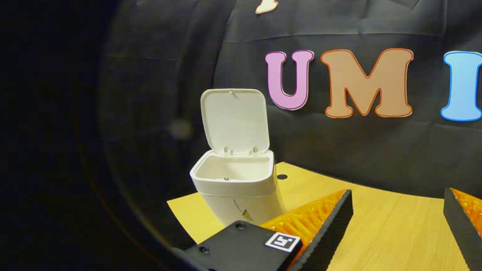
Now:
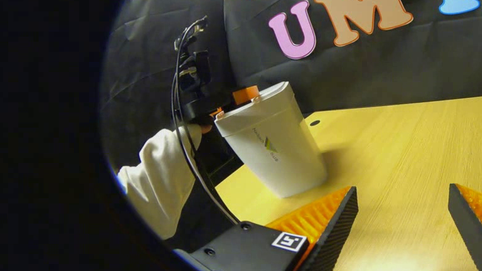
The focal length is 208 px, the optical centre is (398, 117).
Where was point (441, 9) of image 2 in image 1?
[443, 112]
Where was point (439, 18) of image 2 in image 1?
[437, 121]
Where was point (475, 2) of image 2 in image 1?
[478, 113]
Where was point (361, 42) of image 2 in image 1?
[351, 120]
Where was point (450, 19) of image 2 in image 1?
[447, 124]
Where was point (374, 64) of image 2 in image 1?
[356, 145]
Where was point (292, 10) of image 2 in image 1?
[294, 55]
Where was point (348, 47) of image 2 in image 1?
[337, 120]
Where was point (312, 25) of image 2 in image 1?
[308, 82]
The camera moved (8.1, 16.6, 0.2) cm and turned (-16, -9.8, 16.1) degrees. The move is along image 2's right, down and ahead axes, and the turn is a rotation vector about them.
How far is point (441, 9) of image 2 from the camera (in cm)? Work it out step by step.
In image 1: (443, 112)
Lens distortion: too large to triangulate
Estimated depth ~ 64.3 cm
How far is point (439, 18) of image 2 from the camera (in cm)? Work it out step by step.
In image 1: (437, 121)
Lens distortion: too large to triangulate
Estimated depth ~ 66.3 cm
